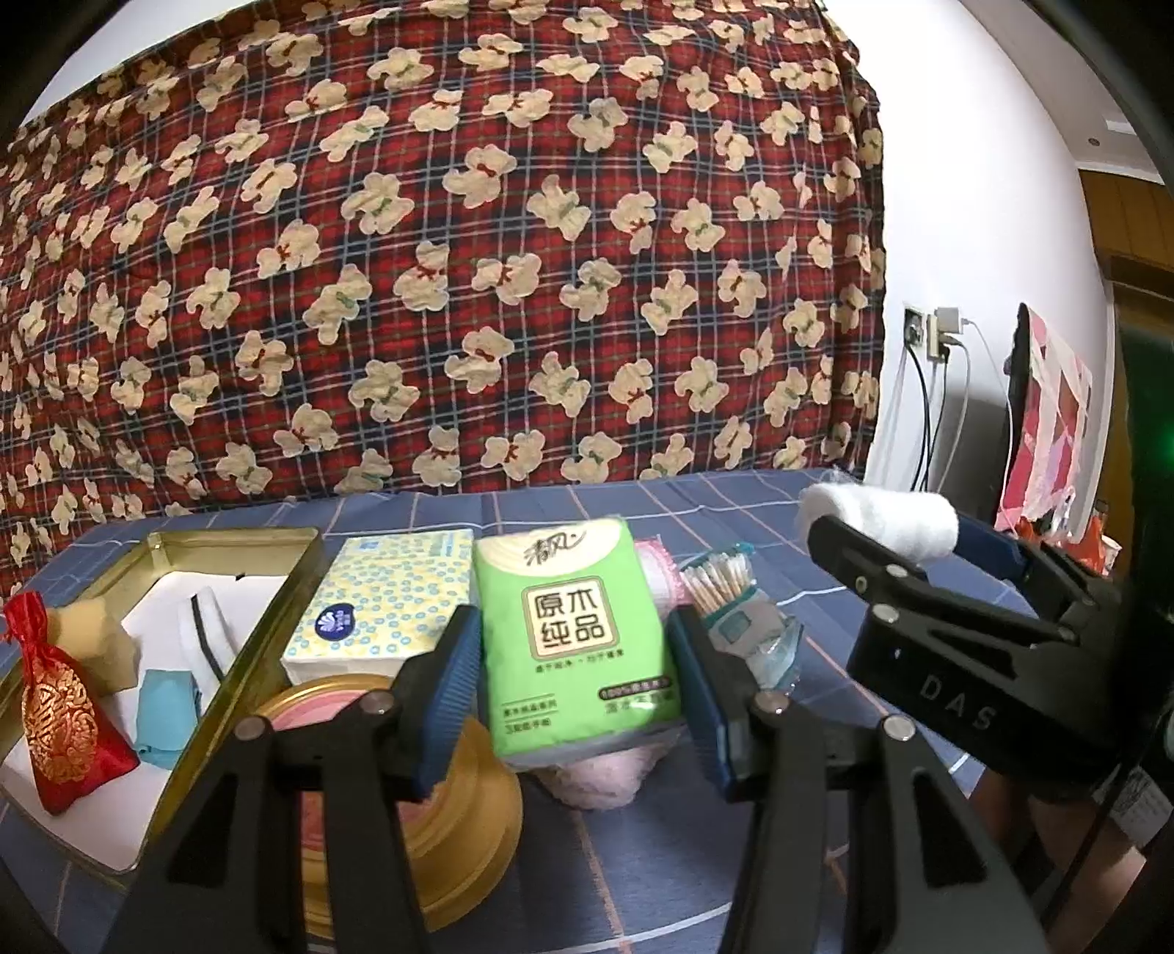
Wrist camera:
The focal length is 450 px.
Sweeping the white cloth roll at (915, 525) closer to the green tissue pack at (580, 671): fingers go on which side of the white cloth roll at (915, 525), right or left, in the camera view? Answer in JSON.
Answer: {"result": "right"}
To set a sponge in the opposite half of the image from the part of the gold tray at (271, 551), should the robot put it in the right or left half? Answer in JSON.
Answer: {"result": "right"}
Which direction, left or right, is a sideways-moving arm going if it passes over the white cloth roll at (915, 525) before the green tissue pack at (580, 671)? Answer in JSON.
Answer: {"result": "left"}
